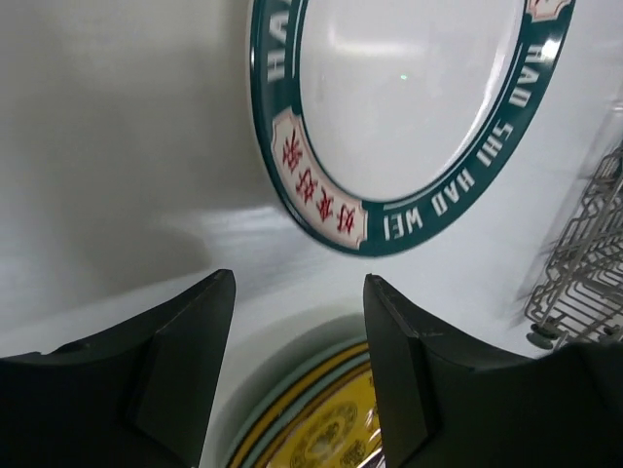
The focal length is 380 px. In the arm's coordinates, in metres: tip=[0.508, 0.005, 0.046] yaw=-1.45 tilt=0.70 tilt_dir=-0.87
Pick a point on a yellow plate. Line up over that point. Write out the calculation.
Yellow plate: at (326, 429)
Where the gripper would land: (266, 253)
Gap right in the image ≈ 0.028 m
Gap up in the image ≈ -0.133 m
Image right, in the arm's axes = (cos(yaw), sin(yaw)) = (cos(-1.45), sin(-1.45)) = (0.121, -0.993)
Image up, in the arm's axes = (-sin(yaw), cos(yaw)) = (0.993, 0.121)
Move = gap right * image right + gap up * image up = 0.028 * (0.121, -0.993) + (-0.133) * (0.993, 0.121) = (-0.129, -0.044) m
Target = tip + move = (0.508, 0.005) + (-0.129, -0.044) = (0.379, -0.039) m
Distance to move = sqrt((-0.129)^2 + (-0.044)^2) = 0.136 m
Lined up before moving (within 0.02 m)? 0.136 >= 0.02, so no
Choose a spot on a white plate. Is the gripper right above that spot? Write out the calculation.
White plate: at (409, 97)
Where the gripper would land: (266, 253)
Gap right in the image ≈ 0.073 m
Gap up in the image ≈ 0.059 m
Image right, in the arm's axes = (cos(yaw), sin(yaw)) = (cos(-1.45), sin(-1.45)) = (0.121, -0.993)
Image up, in the arm's axes = (-sin(yaw), cos(yaw)) = (0.993, 0.121)
Move = gap right * image right + gap up * image up = 0.073 * (0.121, -0.993) + 0.059 * (0.993, 0.121) = (0.067, -0.065) m
Target = tip + move = (0.508, 0.005) + (0.067, -0.065) = (0.575, -0.060) m
Distance to move = sqrt(0.067^2 + (-0.065)^2) = 0.093 m
Lined up (within 0.02 m)? 0.093 >= 0.02, so no
